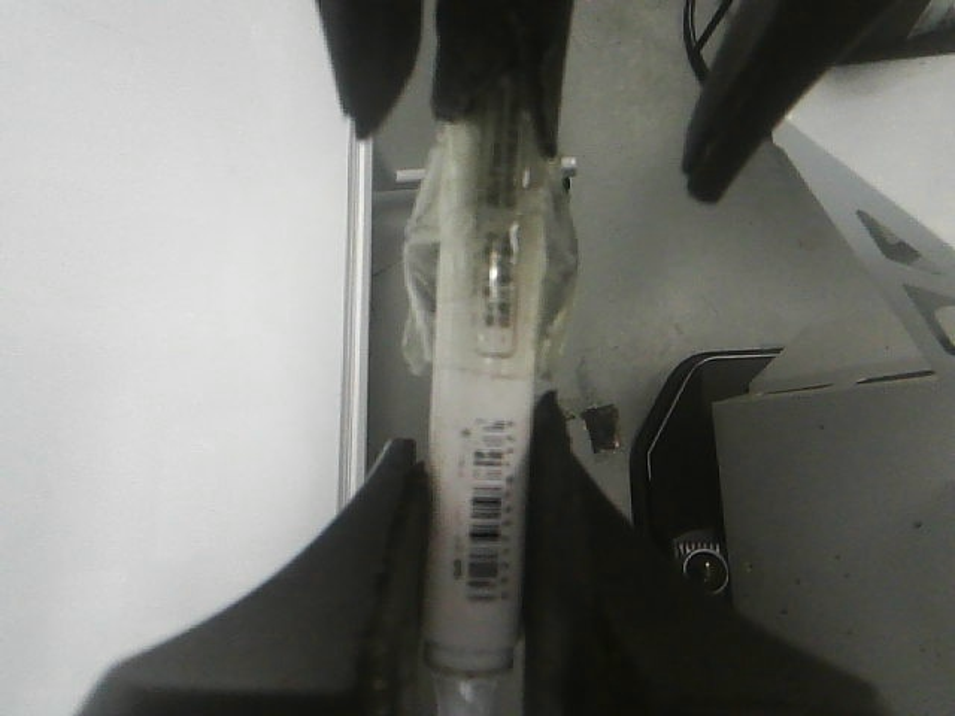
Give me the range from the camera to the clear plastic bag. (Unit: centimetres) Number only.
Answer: 11.1
